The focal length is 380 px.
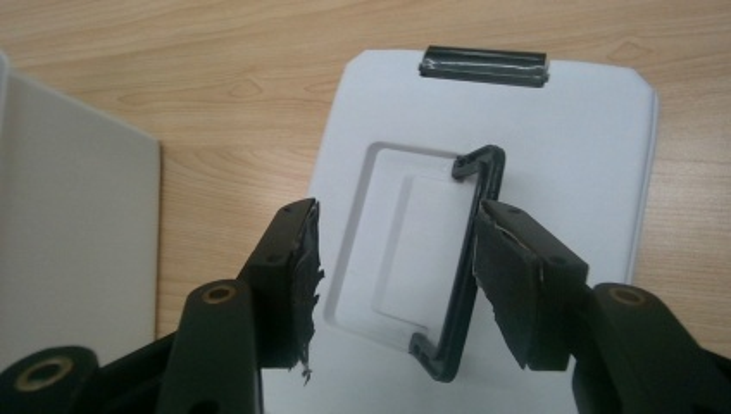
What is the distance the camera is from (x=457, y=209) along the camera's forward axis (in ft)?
0.678

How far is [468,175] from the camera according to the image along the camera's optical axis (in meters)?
0.200

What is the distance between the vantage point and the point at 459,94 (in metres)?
0.217

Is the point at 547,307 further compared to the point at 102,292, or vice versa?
the point at 102,292

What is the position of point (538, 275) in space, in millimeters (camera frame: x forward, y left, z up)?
(72, -33, -13)

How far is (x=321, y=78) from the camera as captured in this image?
0.922 feet

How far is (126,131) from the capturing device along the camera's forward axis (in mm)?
280

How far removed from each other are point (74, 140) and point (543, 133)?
11.24 inches

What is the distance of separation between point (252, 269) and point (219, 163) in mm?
245

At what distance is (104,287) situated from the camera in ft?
0.796

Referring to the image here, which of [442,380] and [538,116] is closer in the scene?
[442,380]

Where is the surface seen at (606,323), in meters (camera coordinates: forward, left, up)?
(0.061, -0.039, -0.019)

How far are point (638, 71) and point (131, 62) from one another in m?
0.405

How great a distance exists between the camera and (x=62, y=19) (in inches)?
15.56

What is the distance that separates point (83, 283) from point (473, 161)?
242 mm

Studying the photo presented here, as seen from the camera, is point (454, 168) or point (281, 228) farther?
point (454, 168)

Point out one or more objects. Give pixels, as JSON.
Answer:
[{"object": "black handle", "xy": [466, 266]}]

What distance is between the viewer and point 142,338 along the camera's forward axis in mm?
266
